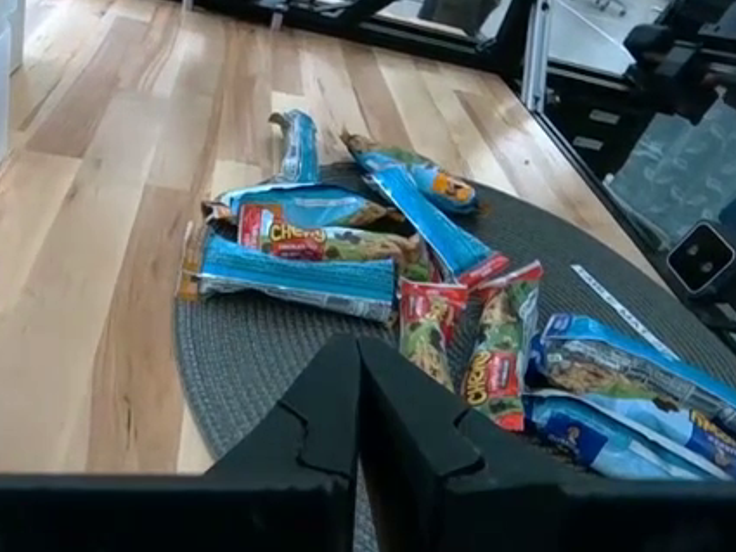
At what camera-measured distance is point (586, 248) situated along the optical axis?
1.531 ft

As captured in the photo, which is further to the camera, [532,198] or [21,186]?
[532,198]

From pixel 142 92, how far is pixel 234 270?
25.8 cm

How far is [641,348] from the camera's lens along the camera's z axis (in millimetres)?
342

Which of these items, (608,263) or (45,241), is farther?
(608,263)

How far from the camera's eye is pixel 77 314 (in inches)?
10.38

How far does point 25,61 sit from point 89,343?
320 mm

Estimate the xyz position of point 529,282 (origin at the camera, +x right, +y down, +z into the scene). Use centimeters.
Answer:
(9.6, 0.4, 35.0)

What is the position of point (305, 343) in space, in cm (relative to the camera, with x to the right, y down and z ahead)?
(-3.3, 3.5, 29.5)

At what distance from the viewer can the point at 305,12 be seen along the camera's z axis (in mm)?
683

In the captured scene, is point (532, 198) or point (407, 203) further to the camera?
point (532, 198)

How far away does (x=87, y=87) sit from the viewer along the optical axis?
43.4 cm

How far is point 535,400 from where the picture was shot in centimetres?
29.5

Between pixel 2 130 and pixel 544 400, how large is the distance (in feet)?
1.17

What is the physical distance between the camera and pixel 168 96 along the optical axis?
0.46m

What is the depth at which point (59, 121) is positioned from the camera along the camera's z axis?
1.263 feet

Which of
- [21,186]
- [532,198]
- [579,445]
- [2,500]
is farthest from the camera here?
[532,198]

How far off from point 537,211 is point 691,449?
239mm

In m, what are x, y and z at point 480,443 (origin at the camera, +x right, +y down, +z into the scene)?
(0.013, 0.019, 0.066)

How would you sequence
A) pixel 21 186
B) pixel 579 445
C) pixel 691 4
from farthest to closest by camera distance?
pixel 691 4 > pixel 21 186 > pixel 579 445

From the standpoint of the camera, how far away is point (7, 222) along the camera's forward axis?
0.29 m

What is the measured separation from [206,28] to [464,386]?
52.0 cm

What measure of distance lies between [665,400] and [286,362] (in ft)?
0.67
